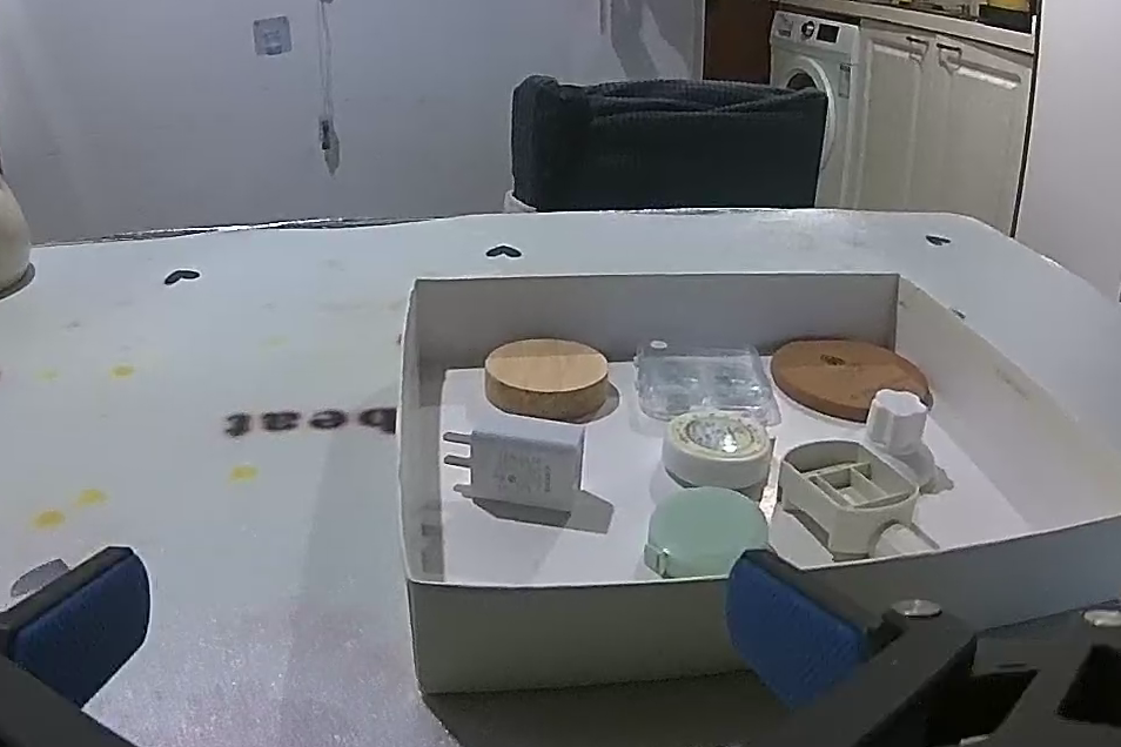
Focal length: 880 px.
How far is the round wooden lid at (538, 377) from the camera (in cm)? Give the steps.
Actual size ≈ 6.7 cm
Endpoints: (483, 371), (610, 386)
Apparent size = sqrt((610 - 483)^2 + (386 - 371)^2) = 128 px
Depth = focal length * actual size / apparent size = 880 * 6.7 / 128 = 46.1 cm
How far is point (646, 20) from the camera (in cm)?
128.5
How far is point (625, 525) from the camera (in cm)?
36.6
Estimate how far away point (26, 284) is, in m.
0.663
